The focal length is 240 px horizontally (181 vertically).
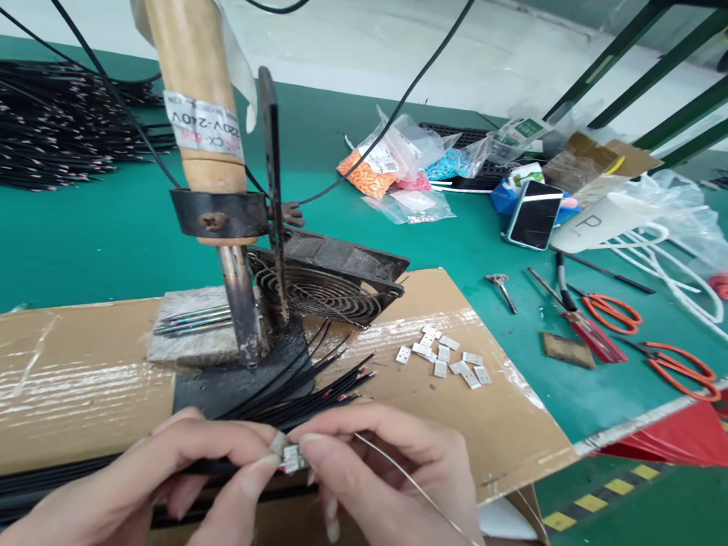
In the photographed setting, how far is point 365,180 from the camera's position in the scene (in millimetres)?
421

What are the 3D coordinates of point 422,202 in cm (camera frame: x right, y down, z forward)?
(10.9, -17.6, 45.9)

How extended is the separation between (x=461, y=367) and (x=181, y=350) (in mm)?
254

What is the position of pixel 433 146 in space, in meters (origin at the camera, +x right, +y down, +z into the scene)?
(0.116, -0.285, 0.414)

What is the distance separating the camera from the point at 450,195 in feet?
1.661

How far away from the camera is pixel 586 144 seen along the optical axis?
491 mm

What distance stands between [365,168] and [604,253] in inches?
20.37

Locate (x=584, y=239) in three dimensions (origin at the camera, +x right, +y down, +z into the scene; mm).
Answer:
(370, -76, 419)

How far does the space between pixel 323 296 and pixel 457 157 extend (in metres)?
0.488

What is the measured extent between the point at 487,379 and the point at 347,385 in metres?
0.147

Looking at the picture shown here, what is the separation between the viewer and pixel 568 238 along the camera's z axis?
436 mm

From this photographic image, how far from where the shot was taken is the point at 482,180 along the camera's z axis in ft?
1.699

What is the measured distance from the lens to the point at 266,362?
220 mm

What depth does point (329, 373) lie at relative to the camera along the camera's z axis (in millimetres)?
224

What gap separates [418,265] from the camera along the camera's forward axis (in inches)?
13.88

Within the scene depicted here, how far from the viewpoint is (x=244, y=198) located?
0.285ft
